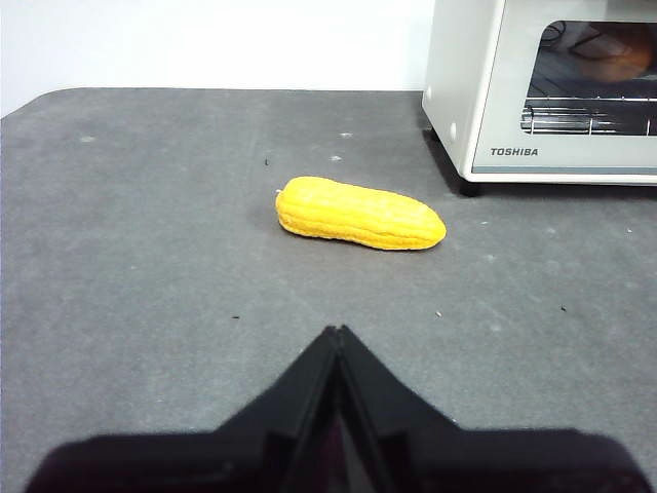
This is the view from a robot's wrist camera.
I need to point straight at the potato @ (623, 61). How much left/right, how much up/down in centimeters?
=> The move is 22.2 cm to the right and 7.9 cm up.
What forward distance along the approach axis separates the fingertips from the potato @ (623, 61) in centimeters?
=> Roughly 28.5 cm ahead of the tips.
